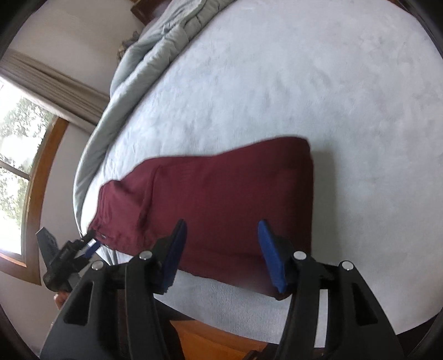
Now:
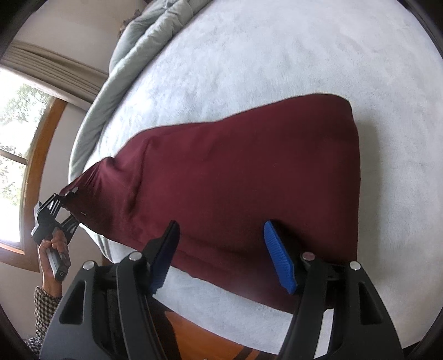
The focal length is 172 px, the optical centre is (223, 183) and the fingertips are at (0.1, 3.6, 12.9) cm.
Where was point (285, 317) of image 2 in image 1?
[271, 304]
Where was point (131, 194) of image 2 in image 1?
[142, 213]
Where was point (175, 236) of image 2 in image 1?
[184, 234]
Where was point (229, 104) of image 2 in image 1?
[220, 139]
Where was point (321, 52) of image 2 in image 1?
[295, 91]
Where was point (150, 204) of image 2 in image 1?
[159, 221]
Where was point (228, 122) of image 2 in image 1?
[220, 157]
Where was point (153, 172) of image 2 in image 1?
[163, 195]
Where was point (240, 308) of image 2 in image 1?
[234, 300]
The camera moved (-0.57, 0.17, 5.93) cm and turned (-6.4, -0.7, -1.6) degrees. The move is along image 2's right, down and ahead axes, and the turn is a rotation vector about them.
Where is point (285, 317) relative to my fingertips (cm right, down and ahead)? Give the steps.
In image 1: (271, 304)
Lens distortion: too large to triangulate
Estimated depth ≈ 11.6 cm
Right of the camera ≈ 5.9 cm
Down from the camera ≈ 12.7 cm
From the fingertips = (right, down, depth) - fingertips = (5.9, 12.7, 11.6) - (0.1, 3.6, 12.9) = (5.8, 9.1, -1.3) cm
Between the fingers? no
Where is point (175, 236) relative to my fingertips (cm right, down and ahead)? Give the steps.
In image 1: (184, 234)
Lens distortion: too large to triangulate
Estimated depth ≈ 11.0 cm
Right of the camera ≈ -3.2 cm
Down from the camera ≈ 3.6 cm
From the fingertips = (right, down, depth) - fingertips = (-3.2, 3.6, 11.0) - (0.1, 3.6, 12.9) = (-3.3, 0.0, -1.9) cm
Between the fingers? maybe
